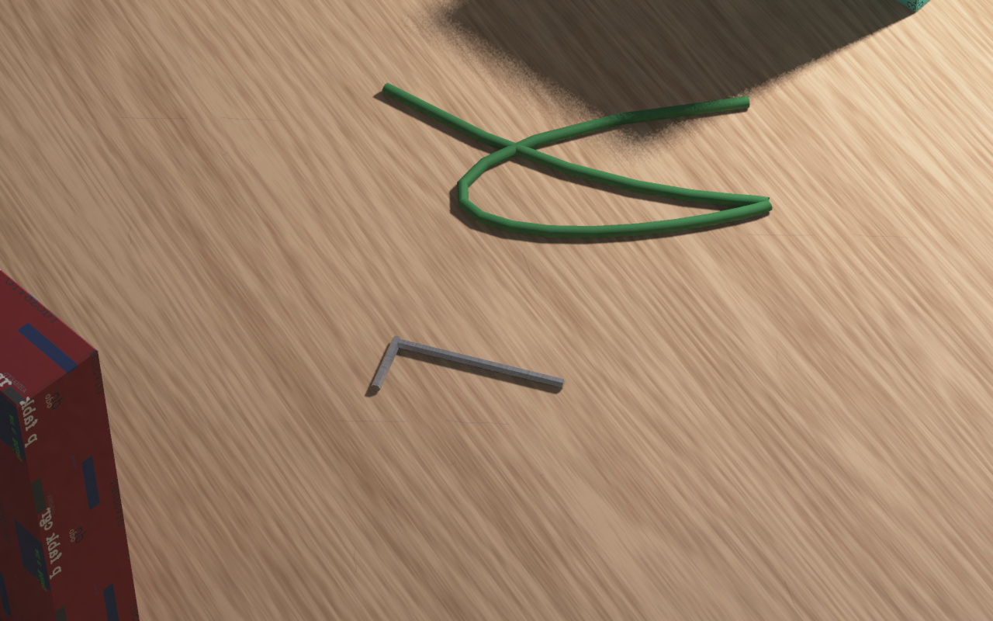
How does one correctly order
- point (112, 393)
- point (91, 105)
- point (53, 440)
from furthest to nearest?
1. point (91, 105)
2. point (112, 393)
3. point (53, 440)

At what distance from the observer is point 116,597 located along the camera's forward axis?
1.27 m

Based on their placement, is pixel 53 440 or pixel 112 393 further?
pixel 112 393

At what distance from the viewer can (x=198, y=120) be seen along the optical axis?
1.49 m

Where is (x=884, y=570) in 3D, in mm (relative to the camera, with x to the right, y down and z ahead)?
(160, 107, 1316)

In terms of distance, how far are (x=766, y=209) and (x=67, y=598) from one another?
1.268ft

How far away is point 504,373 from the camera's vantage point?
4.541 ft

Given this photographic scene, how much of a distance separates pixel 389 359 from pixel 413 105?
0.15m

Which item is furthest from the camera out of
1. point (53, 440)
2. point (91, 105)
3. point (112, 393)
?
point (91, 105)

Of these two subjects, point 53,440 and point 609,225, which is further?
point 609,225

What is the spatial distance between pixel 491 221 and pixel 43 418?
1.086 feet

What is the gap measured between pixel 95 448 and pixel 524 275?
11.29 inches

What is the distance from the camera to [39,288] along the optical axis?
1.42 meters

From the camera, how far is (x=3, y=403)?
115.2 cm

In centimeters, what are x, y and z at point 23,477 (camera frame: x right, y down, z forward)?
(-17.5, 6.2, 118.0)

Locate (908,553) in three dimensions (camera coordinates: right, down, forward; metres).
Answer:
(0.171, 0.101, 1.322)

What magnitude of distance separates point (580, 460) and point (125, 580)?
208 mm

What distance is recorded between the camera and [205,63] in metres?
1.51

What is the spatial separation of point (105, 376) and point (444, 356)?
14.7cm

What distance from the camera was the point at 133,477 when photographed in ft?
4.43

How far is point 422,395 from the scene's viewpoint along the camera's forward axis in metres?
1.38

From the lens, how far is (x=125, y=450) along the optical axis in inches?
53.51
